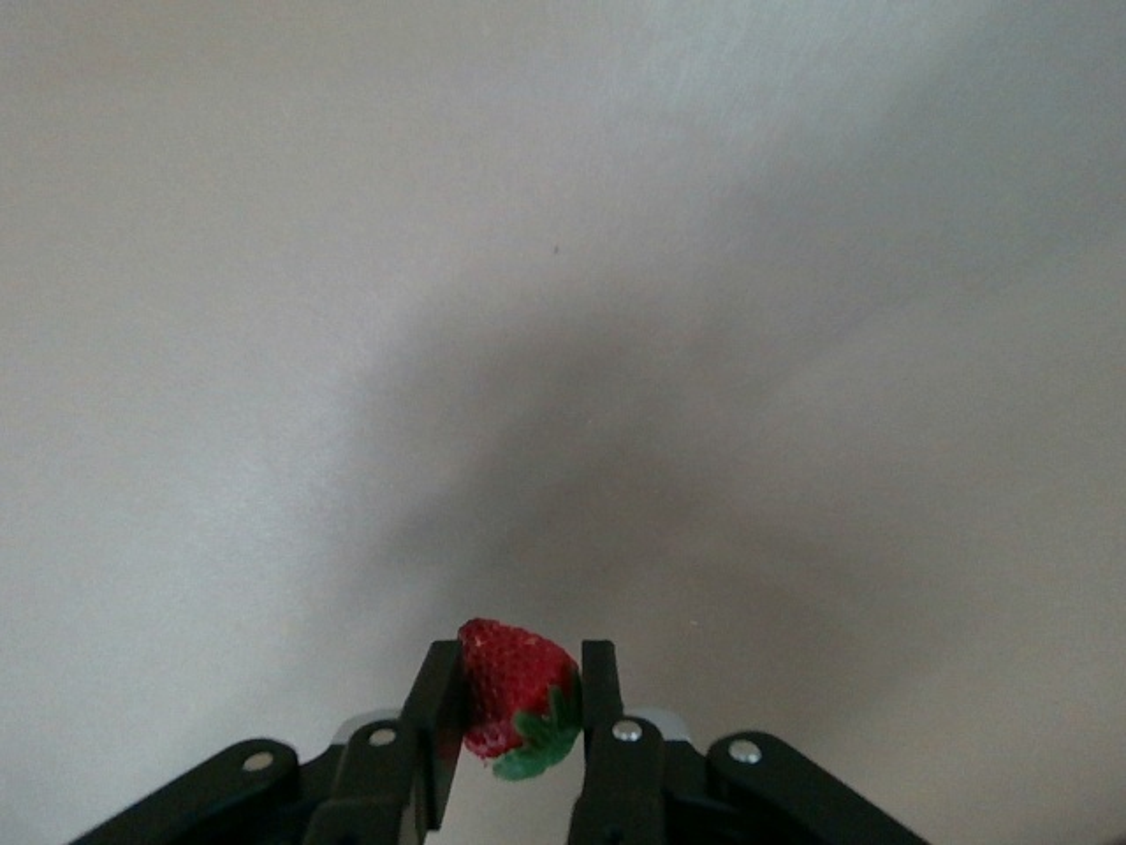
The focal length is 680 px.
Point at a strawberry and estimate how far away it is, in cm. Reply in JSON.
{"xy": [525, 696], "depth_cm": 14.9}
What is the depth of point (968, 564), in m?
0.297
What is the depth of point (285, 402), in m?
0.302
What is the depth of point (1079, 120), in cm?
24.1
